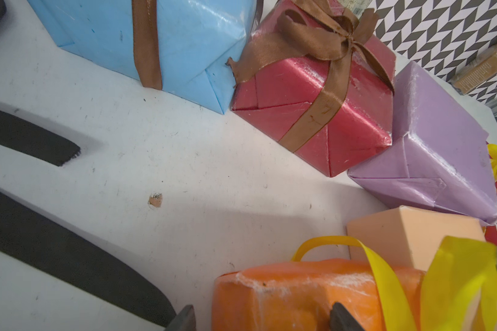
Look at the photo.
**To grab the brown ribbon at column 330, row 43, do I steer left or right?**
right

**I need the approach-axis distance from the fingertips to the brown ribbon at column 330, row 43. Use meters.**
0.120 meters

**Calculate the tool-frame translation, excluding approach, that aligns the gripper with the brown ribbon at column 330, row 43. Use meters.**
0.062 meters right and 0.111 meters up

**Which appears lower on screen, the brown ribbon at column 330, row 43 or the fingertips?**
the fingertips

